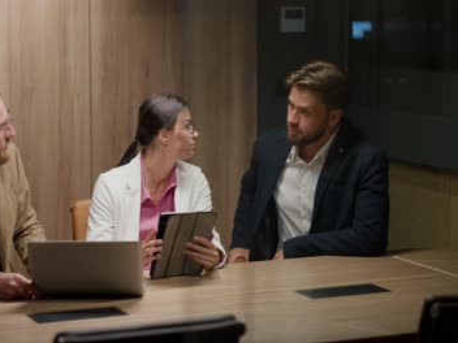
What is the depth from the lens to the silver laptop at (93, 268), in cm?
384.0
